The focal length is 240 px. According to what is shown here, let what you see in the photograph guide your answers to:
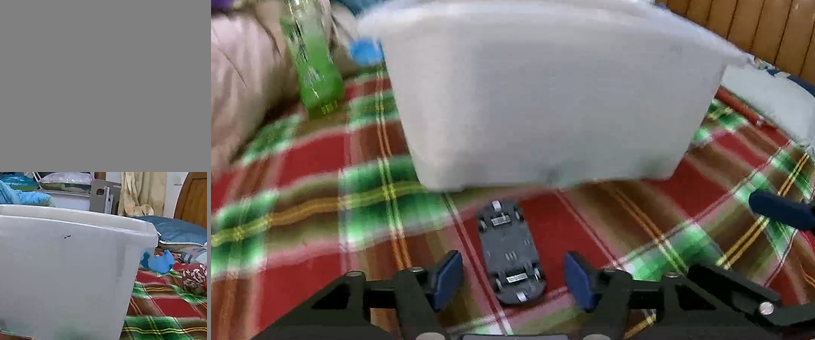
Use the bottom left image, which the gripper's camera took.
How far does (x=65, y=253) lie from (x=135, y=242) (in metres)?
0.063

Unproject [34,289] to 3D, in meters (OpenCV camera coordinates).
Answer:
(-0.070, 0.033, 0.231)

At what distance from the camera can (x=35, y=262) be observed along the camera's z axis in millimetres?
221

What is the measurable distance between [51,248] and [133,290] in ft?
0.955

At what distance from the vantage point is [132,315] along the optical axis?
361 mm

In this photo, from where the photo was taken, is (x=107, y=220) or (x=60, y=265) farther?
(x=107, y=220)

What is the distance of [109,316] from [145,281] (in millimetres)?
340

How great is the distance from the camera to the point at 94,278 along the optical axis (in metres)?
0.217

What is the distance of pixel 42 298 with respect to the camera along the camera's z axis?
0.764 feet

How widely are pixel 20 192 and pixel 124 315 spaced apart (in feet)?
4.219

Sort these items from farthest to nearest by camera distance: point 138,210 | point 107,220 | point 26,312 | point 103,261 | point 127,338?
point 138,210 → point 107,220 → point 127,338 → point 26,312 → point 103,261

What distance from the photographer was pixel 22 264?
0.225 m

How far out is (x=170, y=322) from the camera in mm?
359

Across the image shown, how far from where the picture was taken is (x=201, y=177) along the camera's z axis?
1.504 m

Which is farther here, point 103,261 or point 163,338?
point 163,338

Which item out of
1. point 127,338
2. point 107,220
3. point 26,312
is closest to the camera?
point 26,312

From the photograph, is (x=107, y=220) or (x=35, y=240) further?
(x=107, y=220)

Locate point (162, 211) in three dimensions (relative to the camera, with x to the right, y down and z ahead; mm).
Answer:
(581, -435, 2255)

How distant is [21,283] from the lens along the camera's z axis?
23.2cm

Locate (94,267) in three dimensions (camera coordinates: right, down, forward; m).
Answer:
(-0.008, 0.010, 0.214)

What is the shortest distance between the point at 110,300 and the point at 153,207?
2.137 meters

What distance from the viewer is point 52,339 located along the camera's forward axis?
0.244 meters

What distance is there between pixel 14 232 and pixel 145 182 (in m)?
2.134
